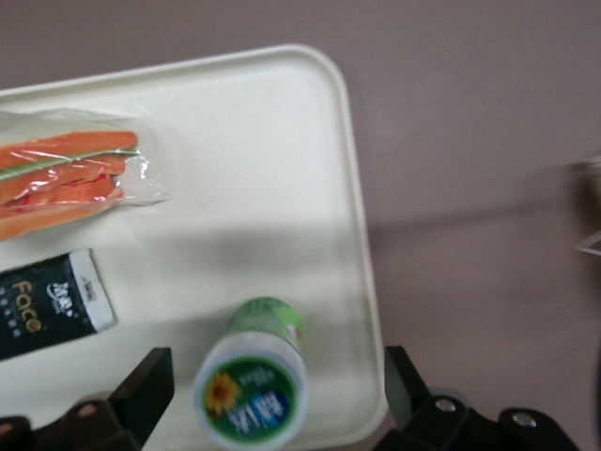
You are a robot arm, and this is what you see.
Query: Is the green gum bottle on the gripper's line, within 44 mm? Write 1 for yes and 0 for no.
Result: 1
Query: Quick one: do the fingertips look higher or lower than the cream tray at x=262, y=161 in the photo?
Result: lower
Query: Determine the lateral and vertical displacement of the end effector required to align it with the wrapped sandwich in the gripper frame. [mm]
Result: 117 mm left / 74 mm up
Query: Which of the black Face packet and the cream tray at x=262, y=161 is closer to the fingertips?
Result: the cream tray
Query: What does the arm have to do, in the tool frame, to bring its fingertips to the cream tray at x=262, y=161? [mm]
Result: 19 mm left / 85 mm up / 96 mm forward
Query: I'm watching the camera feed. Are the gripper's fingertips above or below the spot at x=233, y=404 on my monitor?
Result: above
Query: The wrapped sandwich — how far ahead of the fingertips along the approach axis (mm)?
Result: 48 mm
